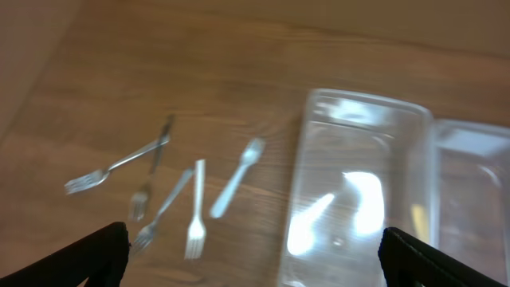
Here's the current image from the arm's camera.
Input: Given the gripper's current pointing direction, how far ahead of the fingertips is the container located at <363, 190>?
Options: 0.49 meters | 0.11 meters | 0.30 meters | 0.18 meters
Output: 0.30 meters
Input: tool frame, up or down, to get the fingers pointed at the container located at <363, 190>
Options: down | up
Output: down
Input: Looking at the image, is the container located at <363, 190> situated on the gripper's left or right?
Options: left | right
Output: right
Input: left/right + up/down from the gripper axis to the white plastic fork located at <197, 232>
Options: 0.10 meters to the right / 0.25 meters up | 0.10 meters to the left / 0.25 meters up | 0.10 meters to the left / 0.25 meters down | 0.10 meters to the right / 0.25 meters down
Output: 0.10 meters to the left / 0.25 meters down
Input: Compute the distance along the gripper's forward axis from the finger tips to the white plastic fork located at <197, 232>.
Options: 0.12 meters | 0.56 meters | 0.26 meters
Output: 0.26 meters
